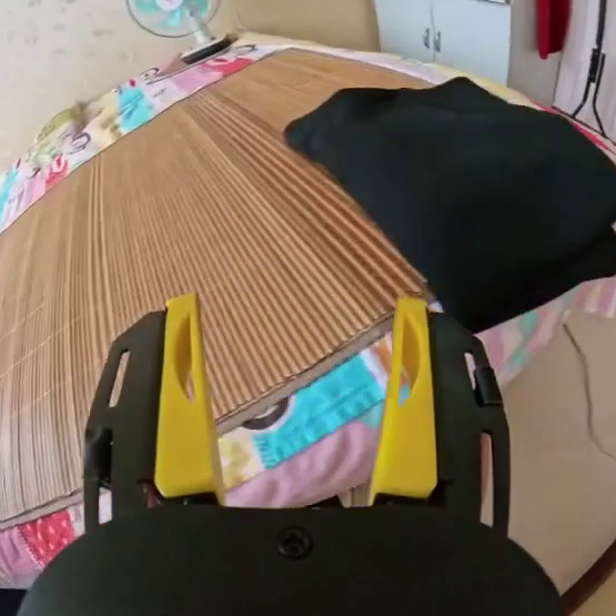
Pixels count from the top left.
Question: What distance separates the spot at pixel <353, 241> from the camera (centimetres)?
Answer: 30.6 centimetres

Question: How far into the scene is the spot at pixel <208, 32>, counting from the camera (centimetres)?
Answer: 91.9 centimetres

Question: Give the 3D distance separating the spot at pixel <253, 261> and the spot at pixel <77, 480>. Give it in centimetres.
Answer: 29.0 centimetres

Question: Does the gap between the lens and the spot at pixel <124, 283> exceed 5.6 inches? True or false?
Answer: true

